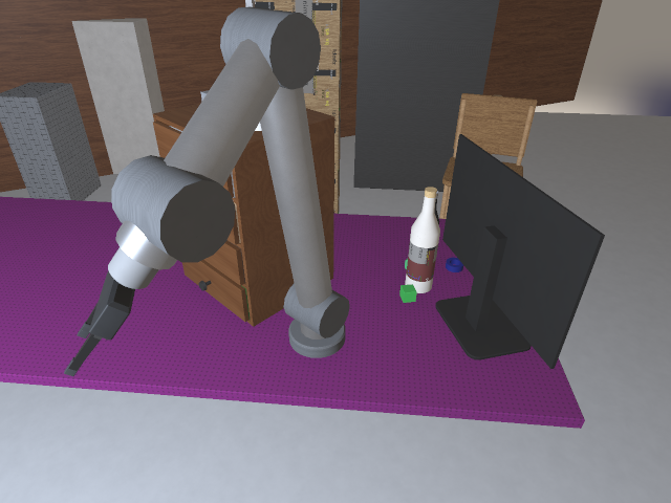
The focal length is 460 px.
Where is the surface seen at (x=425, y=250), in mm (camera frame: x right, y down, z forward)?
(236, -1, 1219)

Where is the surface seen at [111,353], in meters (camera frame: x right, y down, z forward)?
(-0.529, 0.241, 1.094)

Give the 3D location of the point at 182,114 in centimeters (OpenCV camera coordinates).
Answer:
(-36.2, -32.5, 110.1)

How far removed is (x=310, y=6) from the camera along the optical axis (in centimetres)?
246.2

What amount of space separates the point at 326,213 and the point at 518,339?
571 mm

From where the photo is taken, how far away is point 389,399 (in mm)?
989

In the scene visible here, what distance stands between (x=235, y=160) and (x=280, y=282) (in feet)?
1.95

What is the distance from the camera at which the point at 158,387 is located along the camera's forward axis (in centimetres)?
101.6

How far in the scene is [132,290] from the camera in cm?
60.1

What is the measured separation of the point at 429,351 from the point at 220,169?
72.1 centimetres

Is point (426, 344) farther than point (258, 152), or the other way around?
point (426, 344)

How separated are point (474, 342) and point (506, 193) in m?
0.37

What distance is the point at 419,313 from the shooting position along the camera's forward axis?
4.013 feet

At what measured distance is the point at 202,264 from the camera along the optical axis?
1.22 m

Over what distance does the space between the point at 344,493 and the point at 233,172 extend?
1.20 meters

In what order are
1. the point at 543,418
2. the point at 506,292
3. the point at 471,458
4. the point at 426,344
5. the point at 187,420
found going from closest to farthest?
the point at 543,418 → the point at 506,292 → the point at 426,344 → the point at 471,458 → the point at 187,420

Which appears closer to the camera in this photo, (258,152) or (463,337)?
(258,152)

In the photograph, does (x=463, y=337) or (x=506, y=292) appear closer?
(x=506, y=292)

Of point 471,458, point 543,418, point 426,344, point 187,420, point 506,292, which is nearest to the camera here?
point 543,418

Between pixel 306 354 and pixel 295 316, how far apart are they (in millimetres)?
93

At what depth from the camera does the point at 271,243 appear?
110.4cm

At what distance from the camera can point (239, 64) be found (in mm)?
645

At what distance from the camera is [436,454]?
171.0cm
